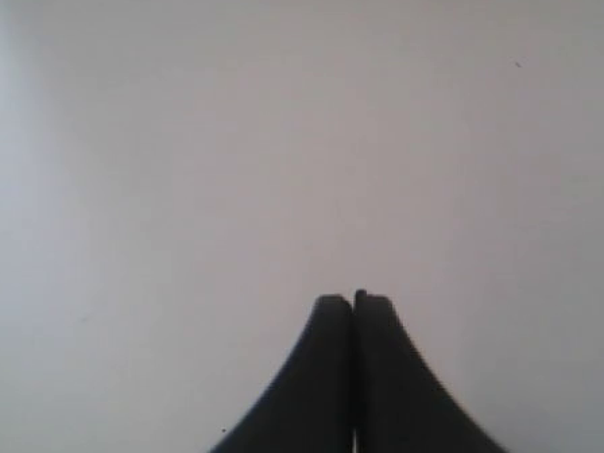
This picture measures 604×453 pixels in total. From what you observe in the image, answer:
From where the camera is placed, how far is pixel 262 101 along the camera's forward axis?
0.39 m

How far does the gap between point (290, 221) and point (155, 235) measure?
64mm

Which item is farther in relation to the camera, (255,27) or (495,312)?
(255,27)

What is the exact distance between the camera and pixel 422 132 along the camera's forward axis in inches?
14.06

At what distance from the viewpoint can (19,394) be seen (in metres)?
0.27

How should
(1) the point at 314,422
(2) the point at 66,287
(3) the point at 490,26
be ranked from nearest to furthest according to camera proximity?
(1) the point at 314,422
(2) the point at 66,287
(3) the point at 490,26

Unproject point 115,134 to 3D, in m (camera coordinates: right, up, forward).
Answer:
(-0.105, 0.053, 0.380)

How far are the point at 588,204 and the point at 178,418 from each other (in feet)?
0.67

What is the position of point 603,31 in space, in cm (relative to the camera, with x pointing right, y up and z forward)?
(19.3, 12.4, 40.8)

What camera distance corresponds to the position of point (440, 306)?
0.908 feet

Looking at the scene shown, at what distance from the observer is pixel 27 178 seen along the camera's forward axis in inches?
14.09

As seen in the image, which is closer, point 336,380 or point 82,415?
point 336,380

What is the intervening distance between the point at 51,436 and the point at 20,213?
12.7cm

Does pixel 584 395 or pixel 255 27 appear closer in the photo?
pixel 584 395

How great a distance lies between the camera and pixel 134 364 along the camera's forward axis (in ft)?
0.89

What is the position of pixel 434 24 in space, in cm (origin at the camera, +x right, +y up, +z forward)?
(8.9, 13.5, 43.1)

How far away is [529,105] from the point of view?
14.36 inches

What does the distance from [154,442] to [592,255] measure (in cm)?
19.4

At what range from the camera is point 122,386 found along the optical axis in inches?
10.48

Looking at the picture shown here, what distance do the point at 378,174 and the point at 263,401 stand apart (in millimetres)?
262

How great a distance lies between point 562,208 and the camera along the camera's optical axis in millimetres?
310

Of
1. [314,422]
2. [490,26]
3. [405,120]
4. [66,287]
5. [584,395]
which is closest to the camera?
[314,422]

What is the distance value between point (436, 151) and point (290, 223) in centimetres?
8.9
